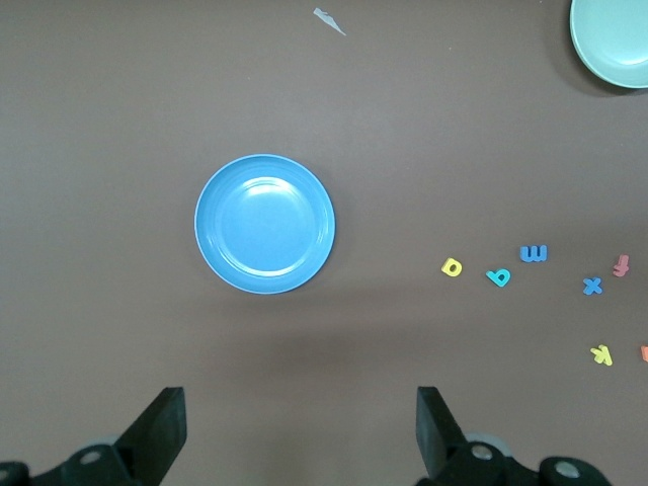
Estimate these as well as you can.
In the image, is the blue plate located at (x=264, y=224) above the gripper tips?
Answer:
yes
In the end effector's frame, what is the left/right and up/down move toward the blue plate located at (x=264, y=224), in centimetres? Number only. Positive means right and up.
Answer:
[-8.1, 6.0]
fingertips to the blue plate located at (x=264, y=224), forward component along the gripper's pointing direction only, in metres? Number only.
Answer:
0.413
